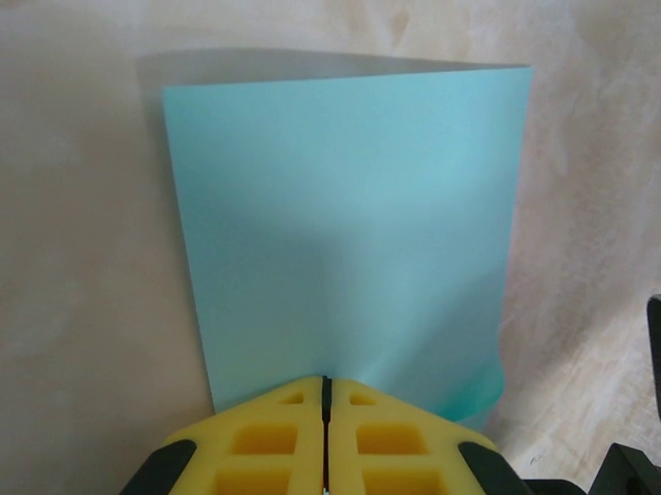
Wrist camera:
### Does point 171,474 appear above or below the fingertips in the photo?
below

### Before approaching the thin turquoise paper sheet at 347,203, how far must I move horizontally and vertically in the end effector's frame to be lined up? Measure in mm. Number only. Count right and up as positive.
(4, 44)

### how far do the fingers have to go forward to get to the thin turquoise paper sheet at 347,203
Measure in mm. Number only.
10

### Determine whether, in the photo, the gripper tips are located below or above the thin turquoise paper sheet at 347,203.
below

